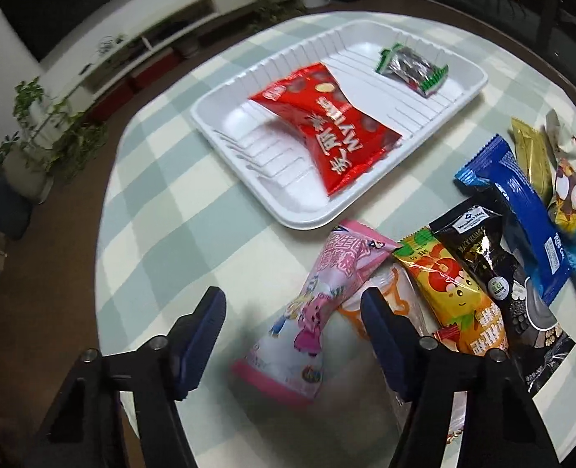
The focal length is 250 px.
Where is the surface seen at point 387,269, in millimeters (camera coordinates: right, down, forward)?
(63, 23, 152)

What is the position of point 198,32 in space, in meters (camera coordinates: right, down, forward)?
(-0.651, -1.427, 1.313)

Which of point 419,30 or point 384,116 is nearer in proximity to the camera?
point 384,116

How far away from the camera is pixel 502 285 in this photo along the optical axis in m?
0.11

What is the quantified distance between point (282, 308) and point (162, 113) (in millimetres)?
305

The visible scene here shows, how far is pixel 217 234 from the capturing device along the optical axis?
194mm

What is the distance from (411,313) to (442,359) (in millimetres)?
76

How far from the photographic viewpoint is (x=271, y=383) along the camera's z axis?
11.8 cm

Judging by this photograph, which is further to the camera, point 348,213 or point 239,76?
point 239,76

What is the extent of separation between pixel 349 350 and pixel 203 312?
9.5 cm

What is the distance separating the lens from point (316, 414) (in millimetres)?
129

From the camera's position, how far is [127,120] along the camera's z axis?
1253 millimetres

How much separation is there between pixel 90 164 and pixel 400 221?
1.72m

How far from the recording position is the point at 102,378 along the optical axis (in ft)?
0.17

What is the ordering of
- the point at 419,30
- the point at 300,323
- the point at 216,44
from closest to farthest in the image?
the point at 300,323, the point at 419,30, the point at 216,44

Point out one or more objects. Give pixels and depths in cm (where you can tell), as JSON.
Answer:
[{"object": "green-black packet", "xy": [412, 67], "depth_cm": 20.7}, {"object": "red packet", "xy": [334, 127], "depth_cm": 16.7}, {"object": "pink snack packet", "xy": [321, 292], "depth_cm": 13.6}, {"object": "white tray", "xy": [301, 210]}]

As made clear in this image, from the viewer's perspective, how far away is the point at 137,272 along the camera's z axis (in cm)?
19.8

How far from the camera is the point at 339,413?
0.13 m
